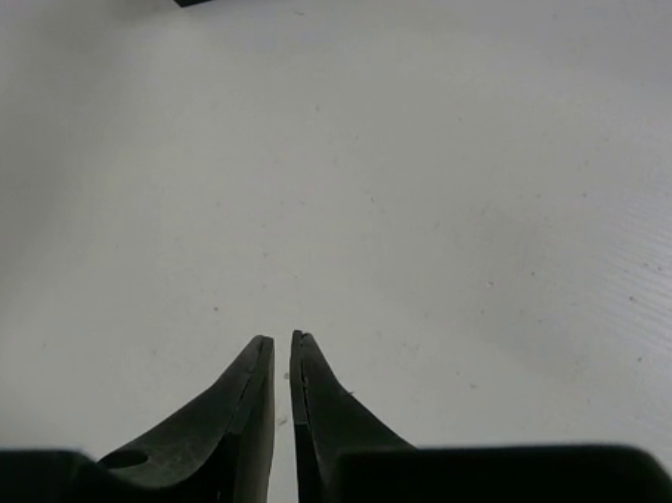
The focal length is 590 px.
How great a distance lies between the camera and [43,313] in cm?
44.2

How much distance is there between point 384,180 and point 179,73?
20.6 cm

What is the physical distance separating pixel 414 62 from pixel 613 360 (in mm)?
204

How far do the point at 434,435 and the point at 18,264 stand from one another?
0.371 meters

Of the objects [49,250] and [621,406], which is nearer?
[621,406]

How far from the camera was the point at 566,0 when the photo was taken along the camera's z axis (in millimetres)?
329

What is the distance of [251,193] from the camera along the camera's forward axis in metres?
0.387

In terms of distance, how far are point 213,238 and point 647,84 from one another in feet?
0.867

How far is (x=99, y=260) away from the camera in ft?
1.415

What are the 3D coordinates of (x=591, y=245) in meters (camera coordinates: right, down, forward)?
(0.123, -0.003, 0.288)

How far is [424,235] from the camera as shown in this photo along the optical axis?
326 millimetres

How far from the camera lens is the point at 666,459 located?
25.0 cm

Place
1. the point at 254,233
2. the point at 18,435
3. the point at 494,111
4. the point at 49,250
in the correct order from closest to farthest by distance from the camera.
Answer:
the point at 494,111 < the point at 254,233 < the point at 18,435 < the point at 49,250

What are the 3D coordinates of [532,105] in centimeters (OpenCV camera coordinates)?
(10.5, -7.8, 32.1)

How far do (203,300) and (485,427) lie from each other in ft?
0.634

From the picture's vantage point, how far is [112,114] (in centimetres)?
47.1

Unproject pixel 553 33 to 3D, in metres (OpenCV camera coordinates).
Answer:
(0.118, -0.119, 0.327)

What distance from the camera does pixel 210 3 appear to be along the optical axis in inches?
17.95

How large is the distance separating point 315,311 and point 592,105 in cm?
18.4

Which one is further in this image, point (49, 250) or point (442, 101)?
point (49, 250)

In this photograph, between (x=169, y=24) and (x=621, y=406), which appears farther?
(x=169, y=24)

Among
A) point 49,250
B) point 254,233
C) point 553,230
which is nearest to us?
point 553,230

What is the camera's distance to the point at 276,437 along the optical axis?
0.082 meters
